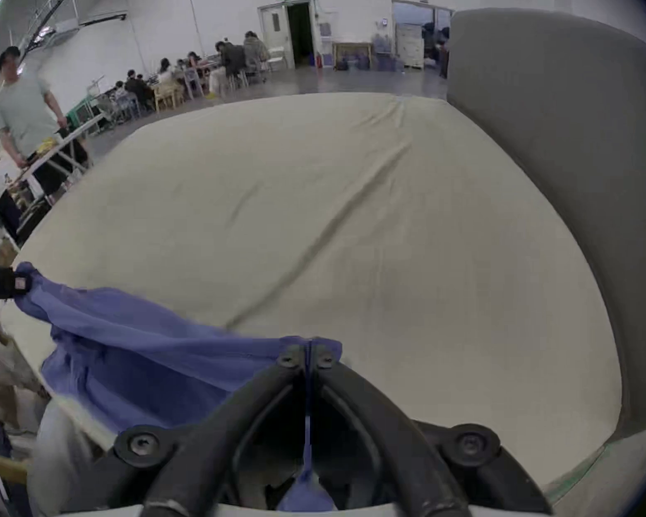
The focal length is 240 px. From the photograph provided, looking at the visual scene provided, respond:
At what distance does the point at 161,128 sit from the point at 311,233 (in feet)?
4.214

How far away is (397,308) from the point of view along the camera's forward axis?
0.986ft

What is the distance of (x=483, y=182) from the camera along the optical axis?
0.472 metres

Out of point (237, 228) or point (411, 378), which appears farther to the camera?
point (237, 228)

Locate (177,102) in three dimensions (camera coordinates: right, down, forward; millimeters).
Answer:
(-3202, -3476, 3773)

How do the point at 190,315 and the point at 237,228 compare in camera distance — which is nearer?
the point at 190,315

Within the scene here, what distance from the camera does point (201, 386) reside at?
0.170 m

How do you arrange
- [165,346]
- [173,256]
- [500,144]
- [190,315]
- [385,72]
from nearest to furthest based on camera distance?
[165,346] < [190,315] < [173,256] < [500,144] < [385,72]

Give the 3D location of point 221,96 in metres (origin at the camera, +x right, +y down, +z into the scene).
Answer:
(-1.964, -3.184, 3.607)

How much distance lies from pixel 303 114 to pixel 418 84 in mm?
4462

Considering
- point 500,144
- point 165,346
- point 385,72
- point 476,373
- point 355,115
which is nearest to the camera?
point 165,346

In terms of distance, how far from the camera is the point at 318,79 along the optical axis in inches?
154.00

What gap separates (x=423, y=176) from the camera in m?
0.489

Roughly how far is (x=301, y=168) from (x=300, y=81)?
15.227ft

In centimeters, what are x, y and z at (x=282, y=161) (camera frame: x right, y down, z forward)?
(-10.1, -24.9, 56.2)

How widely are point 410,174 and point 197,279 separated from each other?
485 mm

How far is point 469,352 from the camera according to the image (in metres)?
0.250

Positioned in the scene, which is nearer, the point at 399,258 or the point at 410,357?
the point at 410,357

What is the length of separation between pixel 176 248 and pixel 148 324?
6.47 inches

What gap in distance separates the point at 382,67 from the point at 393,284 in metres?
6.350

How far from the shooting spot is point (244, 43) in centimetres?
325.1

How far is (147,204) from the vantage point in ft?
1.624

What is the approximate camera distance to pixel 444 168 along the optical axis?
51.2 cm
